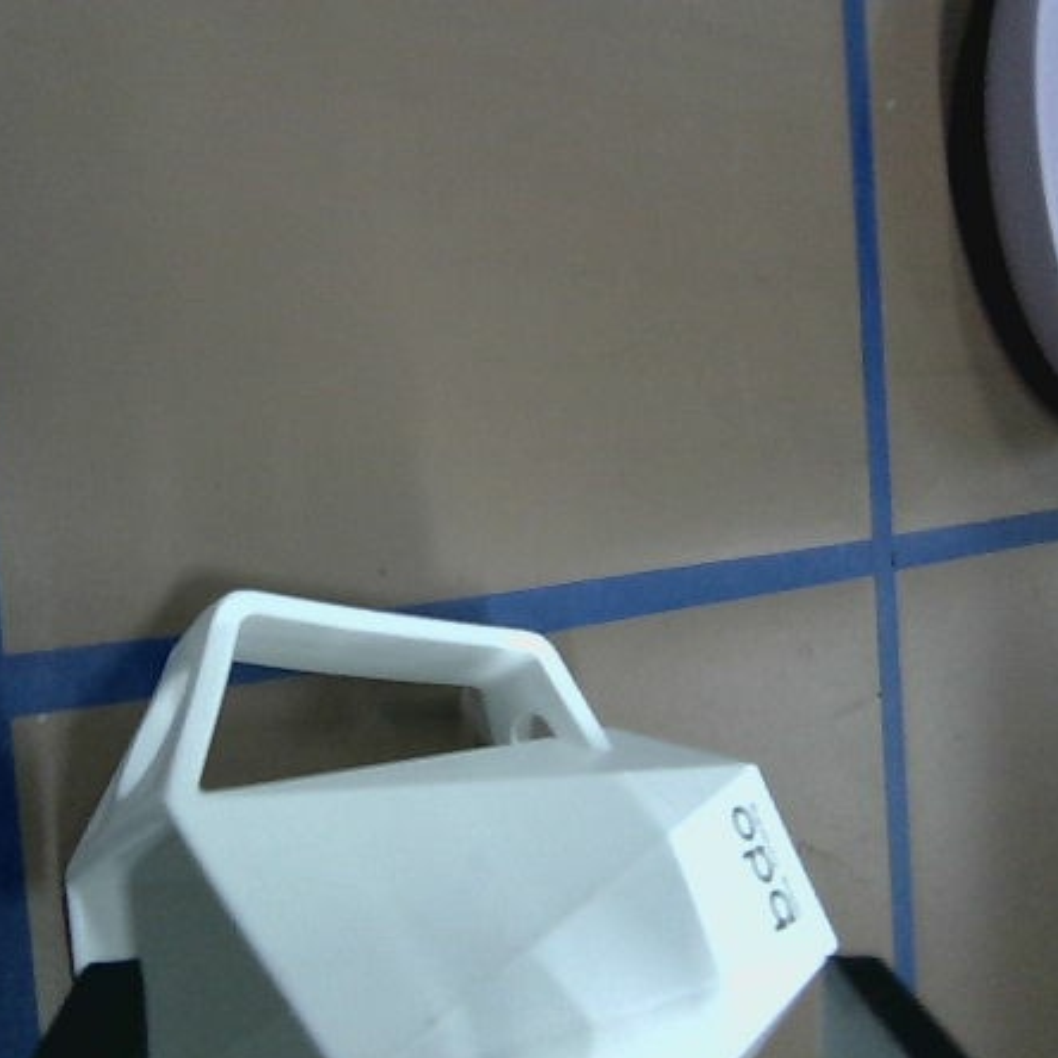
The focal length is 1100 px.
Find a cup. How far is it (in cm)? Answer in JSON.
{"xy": [442, 930], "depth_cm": 13.8}
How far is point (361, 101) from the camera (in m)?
0.205
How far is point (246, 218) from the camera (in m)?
0.192
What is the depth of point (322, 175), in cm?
20.1
